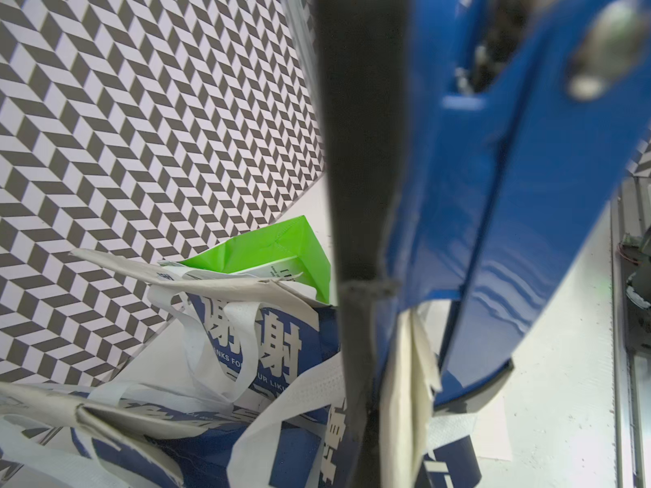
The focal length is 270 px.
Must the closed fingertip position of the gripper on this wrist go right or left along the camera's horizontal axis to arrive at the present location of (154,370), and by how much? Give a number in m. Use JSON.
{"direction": "left", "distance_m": 0.302}

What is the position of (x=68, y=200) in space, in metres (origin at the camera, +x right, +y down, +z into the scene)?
(-0.364, -0.056, 0.481)

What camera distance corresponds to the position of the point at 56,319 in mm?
492

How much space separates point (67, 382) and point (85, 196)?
28.1 cm

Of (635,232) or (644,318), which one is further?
(635,232)

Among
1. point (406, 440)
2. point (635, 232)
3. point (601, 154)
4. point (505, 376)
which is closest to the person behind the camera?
point (601, 154)

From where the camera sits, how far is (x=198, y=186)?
0.613 metres

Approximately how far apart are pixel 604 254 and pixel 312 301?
489 millimetres

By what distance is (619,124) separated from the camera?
0.037 metres

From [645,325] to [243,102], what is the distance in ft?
2.567

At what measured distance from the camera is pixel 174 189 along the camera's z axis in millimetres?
581

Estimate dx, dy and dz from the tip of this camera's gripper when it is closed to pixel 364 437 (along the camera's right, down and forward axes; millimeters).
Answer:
(-7, -9, -22)

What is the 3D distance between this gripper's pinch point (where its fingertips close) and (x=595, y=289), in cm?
46.3

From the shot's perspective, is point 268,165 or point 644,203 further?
point 268,165

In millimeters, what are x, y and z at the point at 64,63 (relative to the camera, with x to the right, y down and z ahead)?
(-338, -223, 455)

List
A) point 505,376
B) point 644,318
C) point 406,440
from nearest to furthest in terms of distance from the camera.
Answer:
point 406,440 → point 505,376 → point 644,318

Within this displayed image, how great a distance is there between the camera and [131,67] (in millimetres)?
505

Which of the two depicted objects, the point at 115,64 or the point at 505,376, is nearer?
the point at 505,376

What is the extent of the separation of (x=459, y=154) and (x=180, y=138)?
61.9 centimetres

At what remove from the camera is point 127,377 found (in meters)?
0.521

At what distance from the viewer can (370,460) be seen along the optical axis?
0.209 feet

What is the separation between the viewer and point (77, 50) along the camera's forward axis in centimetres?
46.2

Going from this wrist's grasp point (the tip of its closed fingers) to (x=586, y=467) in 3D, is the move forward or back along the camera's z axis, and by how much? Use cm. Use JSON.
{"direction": "forward", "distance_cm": 13.5}

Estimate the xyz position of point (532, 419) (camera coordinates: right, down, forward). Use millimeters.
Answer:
(240, 192, 269)

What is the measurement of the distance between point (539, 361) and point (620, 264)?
0.220 meters

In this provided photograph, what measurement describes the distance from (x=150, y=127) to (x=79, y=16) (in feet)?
0.439

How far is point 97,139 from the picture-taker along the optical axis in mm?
492
